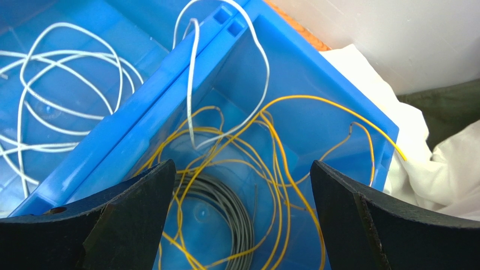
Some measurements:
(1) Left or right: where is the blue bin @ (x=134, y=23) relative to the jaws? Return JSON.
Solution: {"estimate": "left"}
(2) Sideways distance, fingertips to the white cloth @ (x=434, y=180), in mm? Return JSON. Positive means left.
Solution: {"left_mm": -194}
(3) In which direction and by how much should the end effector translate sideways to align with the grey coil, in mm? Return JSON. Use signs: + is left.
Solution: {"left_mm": 32}
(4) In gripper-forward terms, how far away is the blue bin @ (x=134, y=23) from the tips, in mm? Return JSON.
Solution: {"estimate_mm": 158}
